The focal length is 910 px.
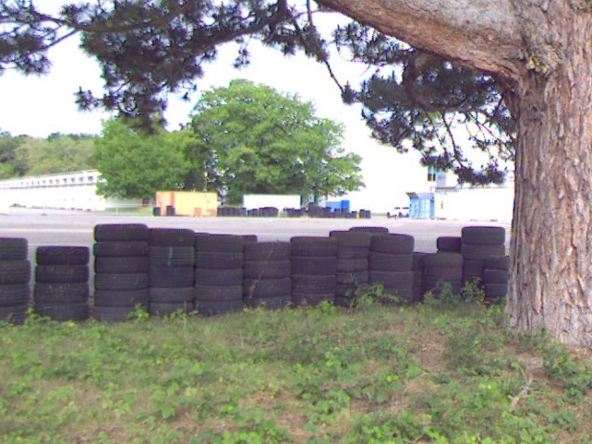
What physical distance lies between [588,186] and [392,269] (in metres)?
6.38

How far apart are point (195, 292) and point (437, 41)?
19.1 ft

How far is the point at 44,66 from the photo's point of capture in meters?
10.5

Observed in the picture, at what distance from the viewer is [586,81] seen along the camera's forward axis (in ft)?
20.9

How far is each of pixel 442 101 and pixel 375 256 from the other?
7.62 feet

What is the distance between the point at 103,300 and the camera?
435 inches

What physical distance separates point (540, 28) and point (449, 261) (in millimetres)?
6683

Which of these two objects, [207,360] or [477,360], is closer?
[477,360]

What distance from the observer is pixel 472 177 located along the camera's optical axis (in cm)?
1479

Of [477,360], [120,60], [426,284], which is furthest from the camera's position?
[120,60]

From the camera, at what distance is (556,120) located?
6.46 metres

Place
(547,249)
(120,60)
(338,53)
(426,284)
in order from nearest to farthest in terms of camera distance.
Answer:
(547,249) → (338,53) → (426,284) → (120,60)

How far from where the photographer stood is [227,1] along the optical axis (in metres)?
11.7

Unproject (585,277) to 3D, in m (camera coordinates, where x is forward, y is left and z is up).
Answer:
(6.48, -2.14, -0.39)

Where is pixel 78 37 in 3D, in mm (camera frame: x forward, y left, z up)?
(9234, 2075, 1738)

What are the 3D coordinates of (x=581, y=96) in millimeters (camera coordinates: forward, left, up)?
(6379, -2073, 874)

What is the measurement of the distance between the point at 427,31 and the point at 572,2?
107 centimetres

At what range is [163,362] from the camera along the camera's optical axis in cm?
713

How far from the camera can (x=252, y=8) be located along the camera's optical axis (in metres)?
10.5

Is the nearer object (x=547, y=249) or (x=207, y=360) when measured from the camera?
(x=547, y=249)

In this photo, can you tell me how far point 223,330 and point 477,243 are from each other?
5.52 m

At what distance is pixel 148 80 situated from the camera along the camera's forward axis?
10790 millimetres

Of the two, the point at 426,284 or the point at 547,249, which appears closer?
the point at 547,249
